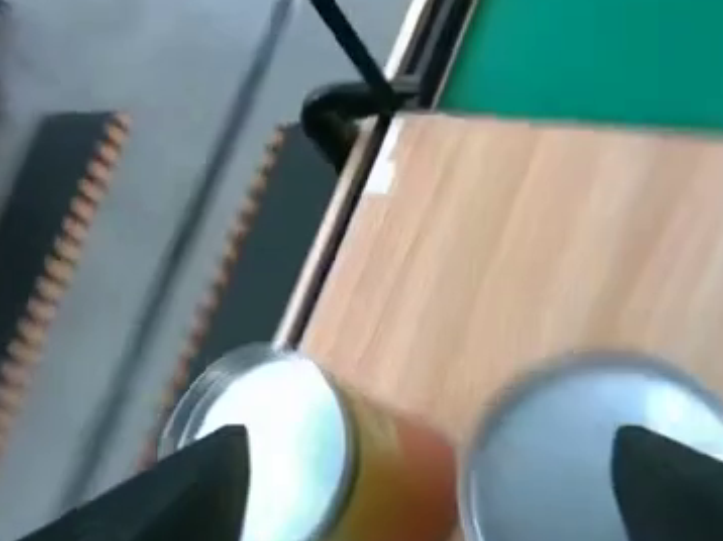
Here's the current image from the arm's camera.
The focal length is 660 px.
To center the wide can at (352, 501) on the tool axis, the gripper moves 1.6cm to the left and 4.5cm down.
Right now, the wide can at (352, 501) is 7.0cm from the gripper tips.
